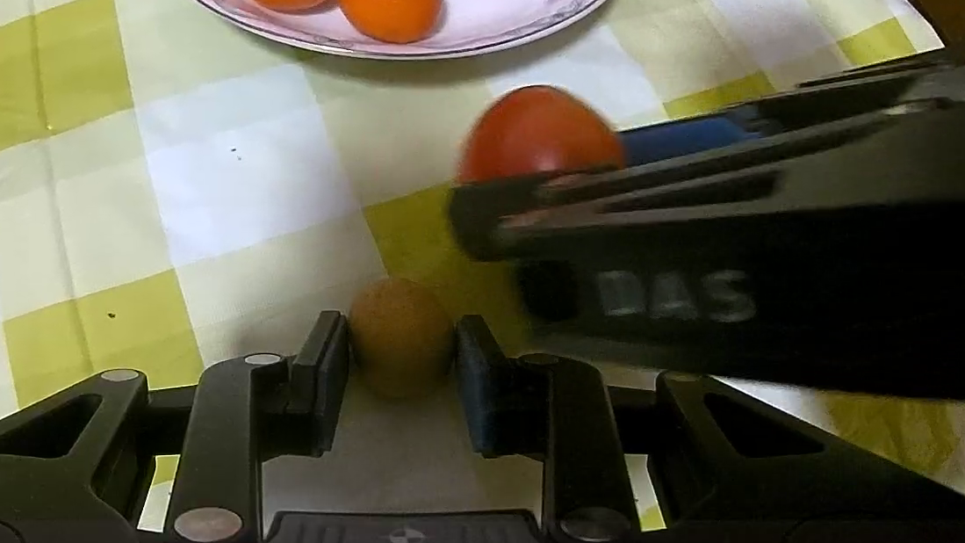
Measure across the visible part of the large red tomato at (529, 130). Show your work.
Physical size: about 3.6 cm
Endpoints: (467, 137), (607, 123)
Size in the image = sqrt((607 - 467)^2 + (137 - 123)^2) = 141 px
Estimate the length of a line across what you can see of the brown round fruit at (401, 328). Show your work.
Physical size: about 2.9 cm
Endpoints: (392, 277), (413, 396)
Size in the image = sqrt((413 - 392)^2 + (396 - 277)^2) = 121 px
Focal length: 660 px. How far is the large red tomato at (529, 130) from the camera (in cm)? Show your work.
Distance from the camera = focal length * physical size / size in the image = 660 * 3.6 / 141 = 16.9 cm
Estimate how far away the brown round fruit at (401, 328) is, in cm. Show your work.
Distance from the camera = focal length * physical size / size in the image = 660 * 2.9 / 121 = 15.8 cm
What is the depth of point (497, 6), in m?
0.224
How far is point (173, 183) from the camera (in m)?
0.190
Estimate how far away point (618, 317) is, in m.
0.079
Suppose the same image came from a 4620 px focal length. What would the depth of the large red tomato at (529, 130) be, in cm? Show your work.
Distance from the camera = focal length * physical size / size in the image = 4620 * 3.6 / 141 = 118.0 cm
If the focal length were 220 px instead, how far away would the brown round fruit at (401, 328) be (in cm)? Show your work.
Distance from the camera = focal length * physical size / size in the image = 220 * 2.9 / 121 = 5.3 cm
